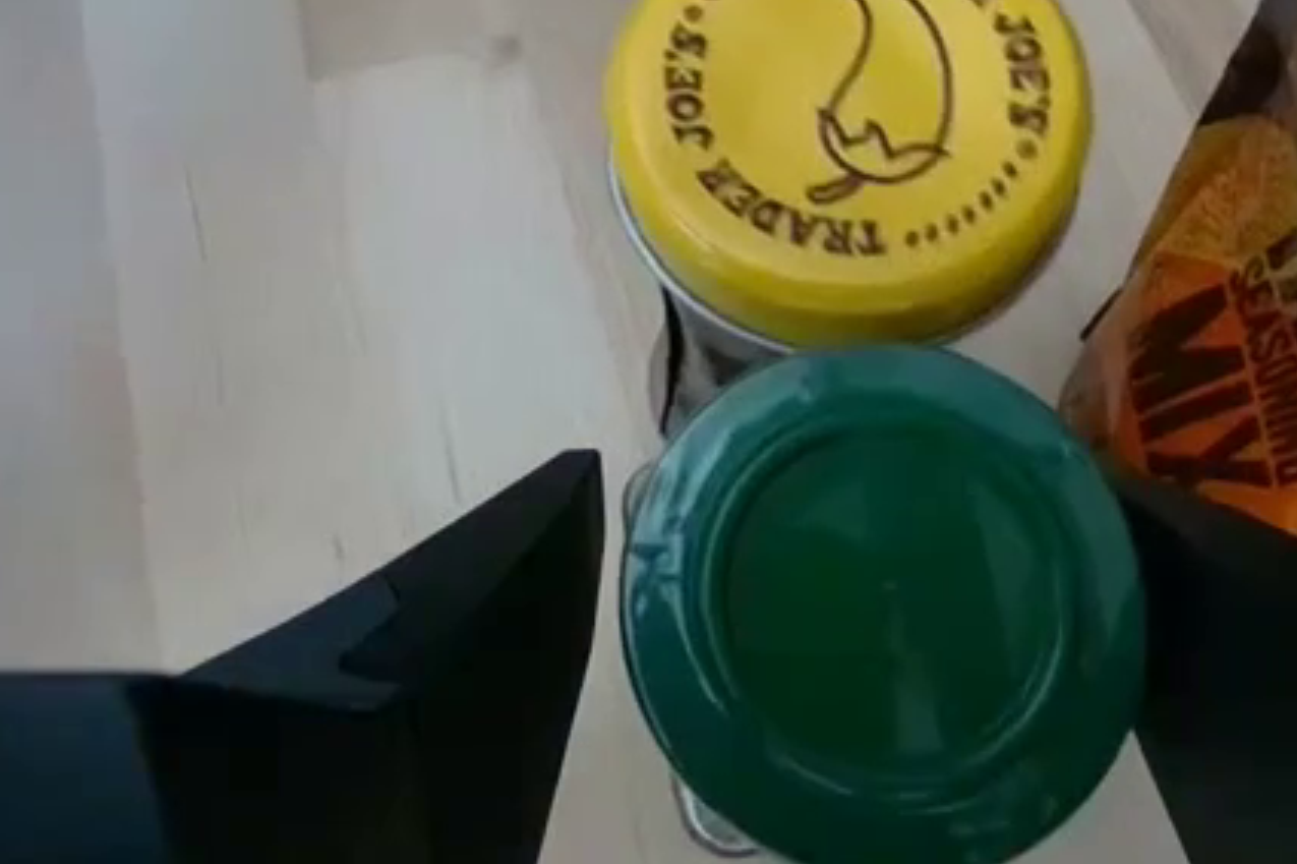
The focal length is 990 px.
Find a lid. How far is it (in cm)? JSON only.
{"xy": [849, 102], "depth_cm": 9.2}
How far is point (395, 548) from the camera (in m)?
0.182
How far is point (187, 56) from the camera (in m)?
0.218
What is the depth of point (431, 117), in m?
0.214
